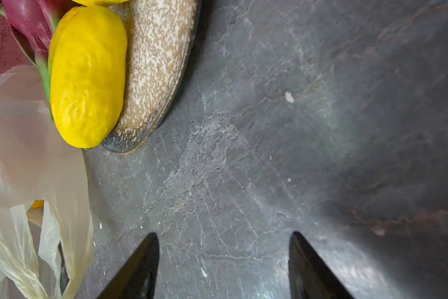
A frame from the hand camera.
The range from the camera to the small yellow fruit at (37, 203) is 29 centimetres.
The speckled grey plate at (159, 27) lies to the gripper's left.
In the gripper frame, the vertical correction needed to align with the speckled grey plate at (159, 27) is 7 centimetres up.
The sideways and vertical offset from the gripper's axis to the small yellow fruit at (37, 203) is 23 centimetres to the left and 13 centimetres down.
